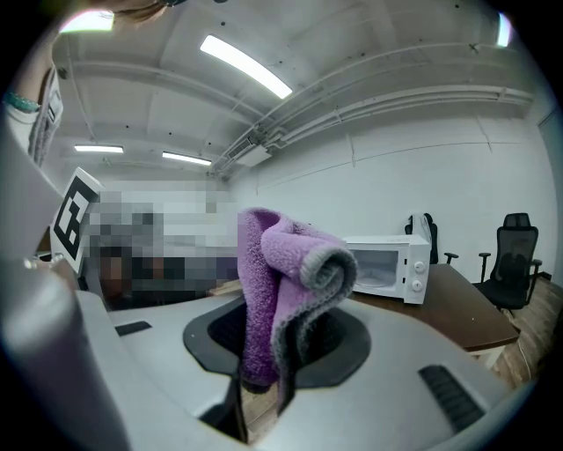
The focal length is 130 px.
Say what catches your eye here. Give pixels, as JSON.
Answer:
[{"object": "purple cloth", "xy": [284, 280]}]

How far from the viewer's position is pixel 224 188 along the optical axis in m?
4.83

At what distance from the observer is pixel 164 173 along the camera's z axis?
3139 millimetres

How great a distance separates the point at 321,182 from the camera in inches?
97.61

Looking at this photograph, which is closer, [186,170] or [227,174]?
[186,170]

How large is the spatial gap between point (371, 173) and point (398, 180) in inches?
17.47

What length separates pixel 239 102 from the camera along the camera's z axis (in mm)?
1831

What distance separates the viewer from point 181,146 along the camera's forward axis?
284.9 cm

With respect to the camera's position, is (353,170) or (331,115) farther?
(353,170)

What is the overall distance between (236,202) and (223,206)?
579mm

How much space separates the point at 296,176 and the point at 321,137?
3.248ft

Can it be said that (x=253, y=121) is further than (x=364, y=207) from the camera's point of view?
Yes

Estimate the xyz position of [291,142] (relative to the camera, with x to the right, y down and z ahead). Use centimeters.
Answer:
(18.7, -163.6, 243.0)

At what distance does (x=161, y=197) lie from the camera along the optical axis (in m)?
3.11

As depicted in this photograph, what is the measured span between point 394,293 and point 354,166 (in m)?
2.21

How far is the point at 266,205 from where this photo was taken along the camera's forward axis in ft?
11.54

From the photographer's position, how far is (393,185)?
5.414 ft

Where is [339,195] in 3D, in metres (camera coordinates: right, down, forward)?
(1.032, -0.513, 2.249)
